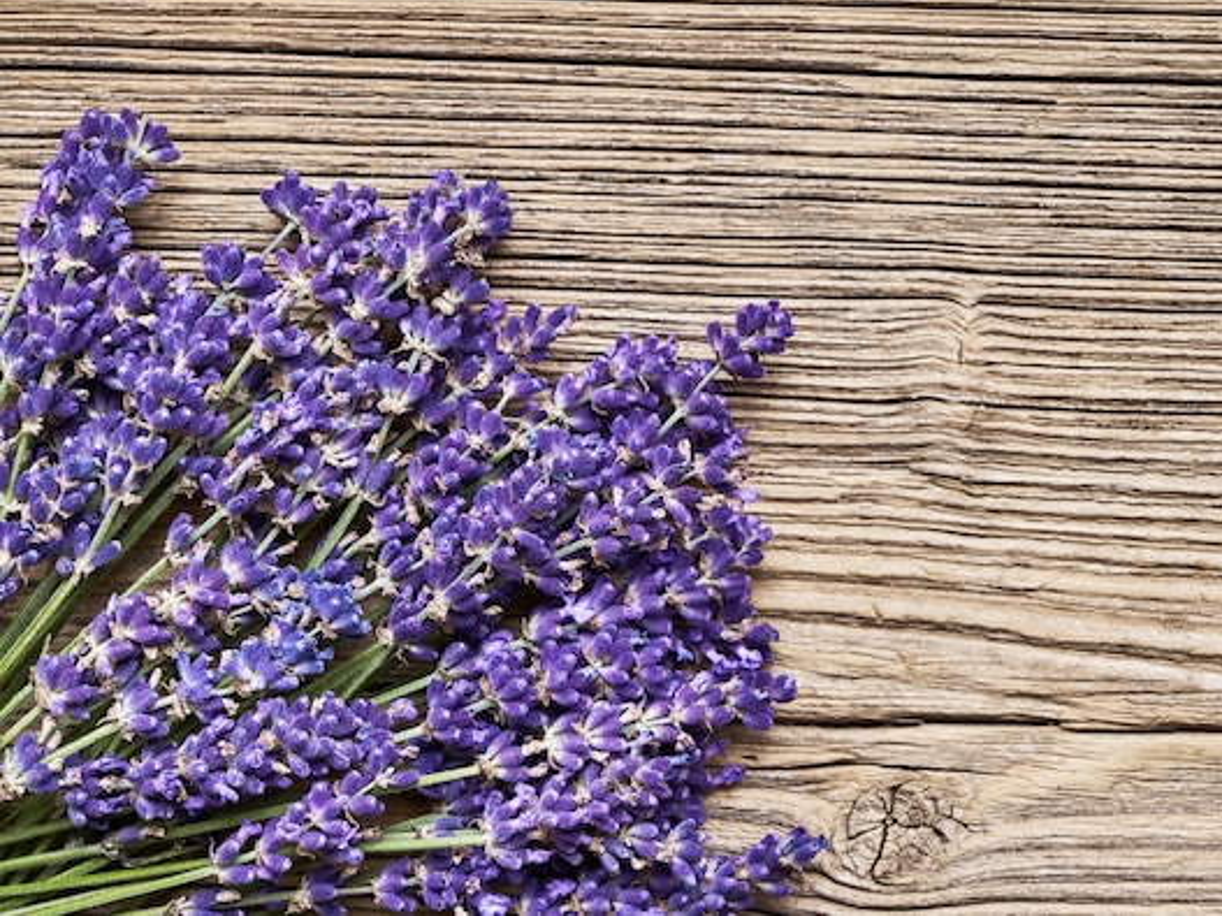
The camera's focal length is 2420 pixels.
What's the z-distance of the green stem at pixel x=420, y=845 from the camera in m? Round it.
Answer:
0.36 m.
Tell me if the surface at x=402, y=337 is beyond 0.8 m from the camera. Answer yes or no.
Answer:
No.
Find the distance between the green stem at pixel x=420, y=845 and the surface at x=390, y=124. Give it in m. Round it.
Answer:
0.13 m.
Report the depth value at the surface at x=390, y=124. Give it in m. Round it.
Answer:
0.42 m.
is the surface at x=1028, y=98 further away than 0.7 m from cam
Answer yes or no.
Answer:
No.
